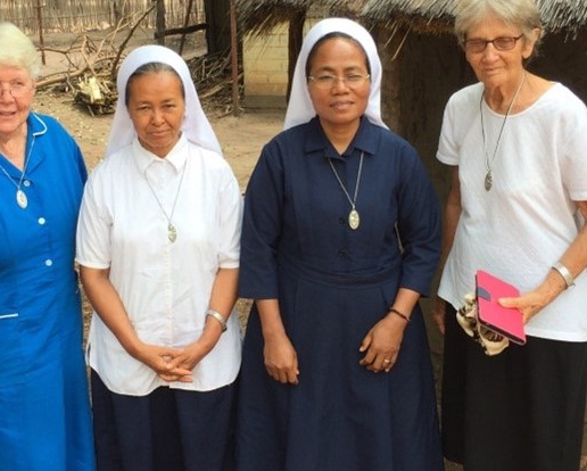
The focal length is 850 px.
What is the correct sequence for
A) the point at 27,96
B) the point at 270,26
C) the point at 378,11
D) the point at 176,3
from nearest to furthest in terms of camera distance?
the point at 27,96 < the point at 378,11 < the point at 270,26 < the point at 176,3

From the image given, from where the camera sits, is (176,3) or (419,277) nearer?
(419,277)

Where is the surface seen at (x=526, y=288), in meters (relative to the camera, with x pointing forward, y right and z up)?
(2.60, 0.71, -0.16)

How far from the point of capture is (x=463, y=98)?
275 centimetres

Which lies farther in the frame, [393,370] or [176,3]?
[176,3]

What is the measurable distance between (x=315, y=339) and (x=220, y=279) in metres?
0.36

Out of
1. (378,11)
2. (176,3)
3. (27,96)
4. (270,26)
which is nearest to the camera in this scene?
(27,96)

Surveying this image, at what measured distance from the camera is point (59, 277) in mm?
2742

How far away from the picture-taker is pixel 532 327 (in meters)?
2.61

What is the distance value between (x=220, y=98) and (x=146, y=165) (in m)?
12.0

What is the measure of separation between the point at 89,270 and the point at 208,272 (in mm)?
377

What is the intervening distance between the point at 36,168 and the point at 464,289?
1.42 metres

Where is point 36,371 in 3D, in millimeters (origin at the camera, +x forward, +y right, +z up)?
(2737, -837, -443)

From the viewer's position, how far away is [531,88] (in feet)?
8.28

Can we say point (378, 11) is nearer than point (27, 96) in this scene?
No

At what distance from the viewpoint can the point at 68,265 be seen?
9.11ft

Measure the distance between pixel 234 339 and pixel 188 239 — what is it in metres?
0.42

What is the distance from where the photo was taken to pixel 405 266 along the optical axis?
8.90ft

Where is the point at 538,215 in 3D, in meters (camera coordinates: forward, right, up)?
(2.54, 0.72, 0.06)

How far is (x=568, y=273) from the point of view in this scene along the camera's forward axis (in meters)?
2.53

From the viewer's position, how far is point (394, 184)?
2.65 metres

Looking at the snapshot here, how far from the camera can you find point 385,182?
2.63 meters

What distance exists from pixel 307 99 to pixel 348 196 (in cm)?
34
